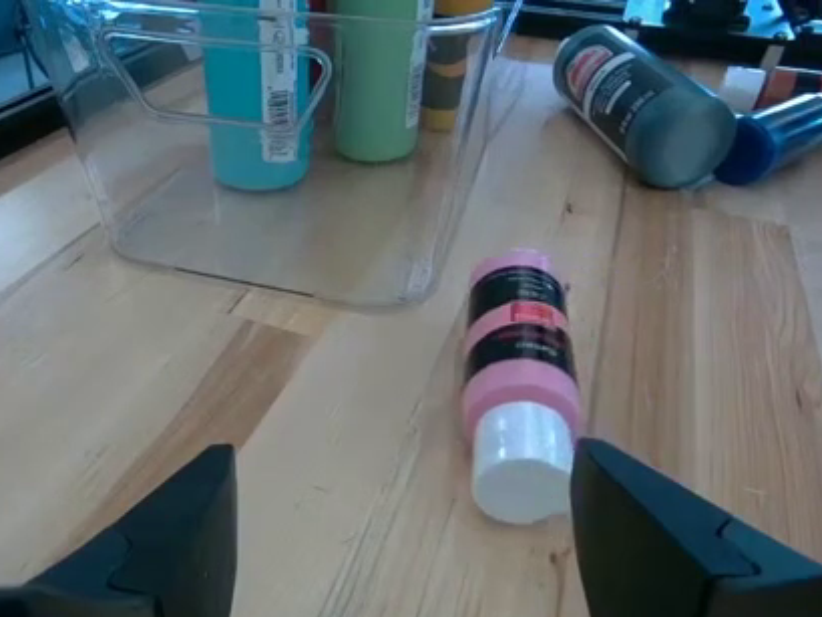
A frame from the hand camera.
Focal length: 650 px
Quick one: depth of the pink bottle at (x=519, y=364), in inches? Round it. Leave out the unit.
7
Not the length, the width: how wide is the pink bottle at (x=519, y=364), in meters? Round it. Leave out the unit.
0.03
